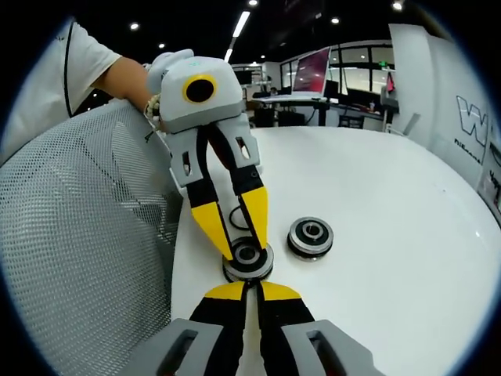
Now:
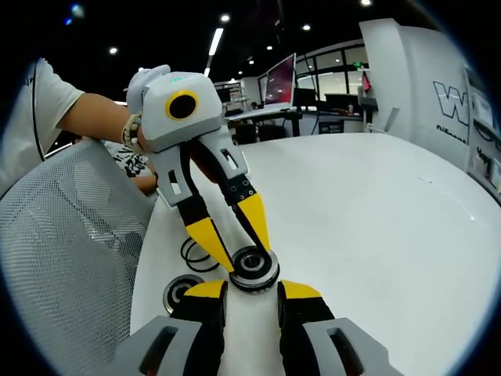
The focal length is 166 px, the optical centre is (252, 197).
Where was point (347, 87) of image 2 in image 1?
[371, 84]
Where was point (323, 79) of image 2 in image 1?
[347, 73]
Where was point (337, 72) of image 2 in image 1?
[362, 68]
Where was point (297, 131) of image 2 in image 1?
[322, 122]
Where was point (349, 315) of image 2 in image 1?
[384, 284]
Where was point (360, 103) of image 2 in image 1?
[382, 102]
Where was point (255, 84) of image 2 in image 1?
[277, 69]
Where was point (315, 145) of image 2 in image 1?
[342, 137]
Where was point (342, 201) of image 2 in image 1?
[373, 191]
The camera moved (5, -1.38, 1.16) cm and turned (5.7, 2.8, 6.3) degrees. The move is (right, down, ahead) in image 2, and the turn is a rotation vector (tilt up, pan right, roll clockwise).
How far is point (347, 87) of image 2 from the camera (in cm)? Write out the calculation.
Same point in image 1: (371, 84)
Lens distortion: too large to triangulate
Depth by eye ~ 218.3 cm
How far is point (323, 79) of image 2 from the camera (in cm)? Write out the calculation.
Same point in image 1: (347, 73)
Lens distortion: too large to triangulate
Depth by eye ~ 259.8 cm
